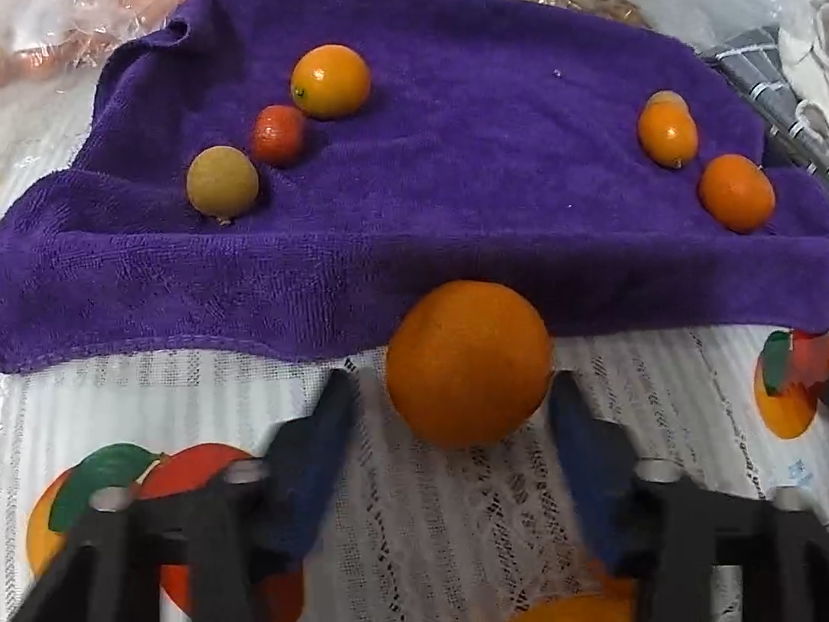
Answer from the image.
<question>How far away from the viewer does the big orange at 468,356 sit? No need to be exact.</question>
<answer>~101 mm.</answer>
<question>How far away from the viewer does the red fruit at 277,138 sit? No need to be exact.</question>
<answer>~160 mm.</answer>
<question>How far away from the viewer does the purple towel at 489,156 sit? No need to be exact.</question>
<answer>~199 mm.</answer>
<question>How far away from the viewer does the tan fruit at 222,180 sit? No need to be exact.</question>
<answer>~140 mm.</answer>
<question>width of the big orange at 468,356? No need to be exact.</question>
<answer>~40 mm.</answer>
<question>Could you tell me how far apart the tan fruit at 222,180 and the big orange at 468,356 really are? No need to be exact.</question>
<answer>~99 mm.</answer>
